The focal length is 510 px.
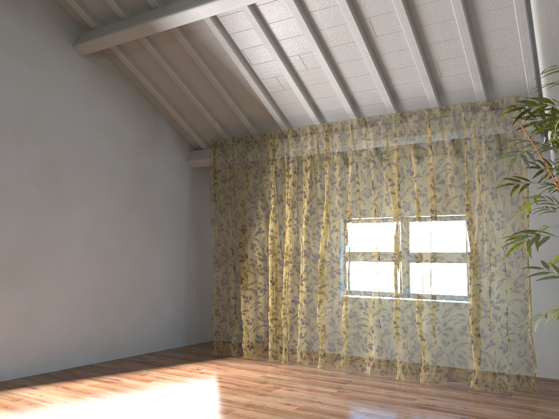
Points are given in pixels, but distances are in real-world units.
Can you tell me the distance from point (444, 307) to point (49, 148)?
964 centimetres

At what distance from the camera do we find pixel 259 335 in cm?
1539

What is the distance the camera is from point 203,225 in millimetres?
6908

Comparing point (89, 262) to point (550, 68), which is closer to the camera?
point (550, 68)

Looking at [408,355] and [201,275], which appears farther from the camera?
[408,355]

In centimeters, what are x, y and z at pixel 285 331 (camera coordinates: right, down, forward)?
(26, 493, 2068)

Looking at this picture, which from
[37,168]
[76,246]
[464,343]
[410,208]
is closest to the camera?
[37,168]

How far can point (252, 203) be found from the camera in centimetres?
1633

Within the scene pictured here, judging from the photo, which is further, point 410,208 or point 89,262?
point 410,208

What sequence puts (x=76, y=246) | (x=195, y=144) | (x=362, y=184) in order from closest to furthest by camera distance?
(x=76, y=246) < (x=195, y=144) < (x=362, y=184)

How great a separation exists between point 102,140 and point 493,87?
3.98m

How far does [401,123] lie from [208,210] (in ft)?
25.0

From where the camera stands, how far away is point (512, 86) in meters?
4.62

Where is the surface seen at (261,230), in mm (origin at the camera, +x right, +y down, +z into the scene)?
(-557, 654, 15899)

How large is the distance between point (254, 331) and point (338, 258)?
3601 millimetres

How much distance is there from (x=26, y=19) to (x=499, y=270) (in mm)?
9973

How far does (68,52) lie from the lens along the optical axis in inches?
204

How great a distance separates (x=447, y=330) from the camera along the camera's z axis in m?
11.8

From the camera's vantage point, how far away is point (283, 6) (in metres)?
4.48

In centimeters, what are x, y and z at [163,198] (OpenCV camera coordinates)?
(-143, -13, 628)

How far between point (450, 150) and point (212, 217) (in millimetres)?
8147

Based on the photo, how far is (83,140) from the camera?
5301 mm

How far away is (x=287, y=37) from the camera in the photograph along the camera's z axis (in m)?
4.77
